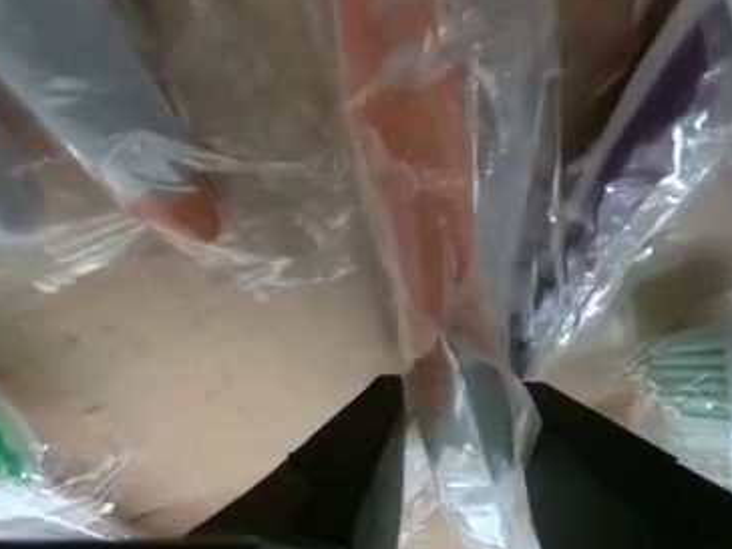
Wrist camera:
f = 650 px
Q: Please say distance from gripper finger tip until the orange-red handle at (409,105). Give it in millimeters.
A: 56
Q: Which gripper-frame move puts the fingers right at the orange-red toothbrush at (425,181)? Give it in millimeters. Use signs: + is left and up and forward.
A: [8, 41, -20]
